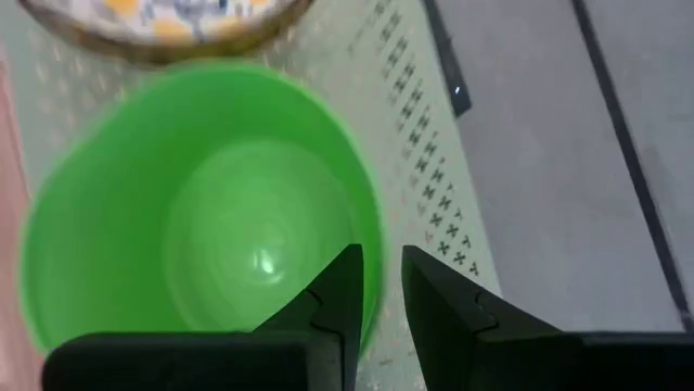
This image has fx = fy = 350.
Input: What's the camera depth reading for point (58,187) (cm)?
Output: 12.6
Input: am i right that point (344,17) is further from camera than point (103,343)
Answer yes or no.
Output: yes
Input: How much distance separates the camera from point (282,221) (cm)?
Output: 17.0
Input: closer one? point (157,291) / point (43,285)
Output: point (43,285)
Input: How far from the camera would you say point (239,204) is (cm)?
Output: 16.8
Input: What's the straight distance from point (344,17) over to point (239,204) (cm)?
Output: 12.4
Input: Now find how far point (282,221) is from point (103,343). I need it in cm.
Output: 13.4
